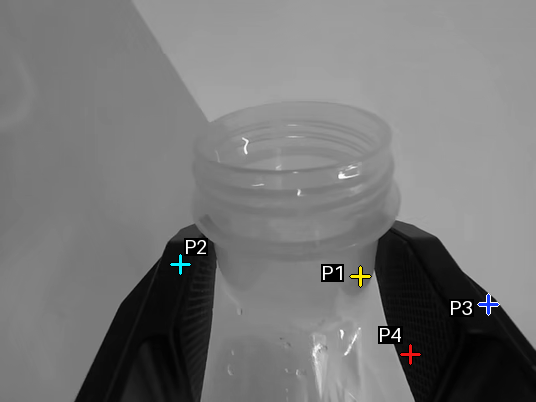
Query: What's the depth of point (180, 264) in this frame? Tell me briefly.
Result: Relative to the camera, point (180, 264) sits at a depth of 68 millimeters.
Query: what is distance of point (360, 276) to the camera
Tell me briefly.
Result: Along the camera's viewing axis, point (360, 276) is 88 millimeters out.
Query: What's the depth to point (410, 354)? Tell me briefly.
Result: The camera is separated from point (410, 354) by 69 millimeters.
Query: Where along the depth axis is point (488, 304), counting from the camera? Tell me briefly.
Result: From the lens, point (488, 304) is about 60 millimeters away.
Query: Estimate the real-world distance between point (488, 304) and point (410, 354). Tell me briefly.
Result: distance from point (488, 304) to point (410, 354) is roughly 19 millimeters
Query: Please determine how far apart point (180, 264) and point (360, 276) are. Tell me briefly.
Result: Going straight from point (180, 264) to point (360, 276) covers 47 millimeters.
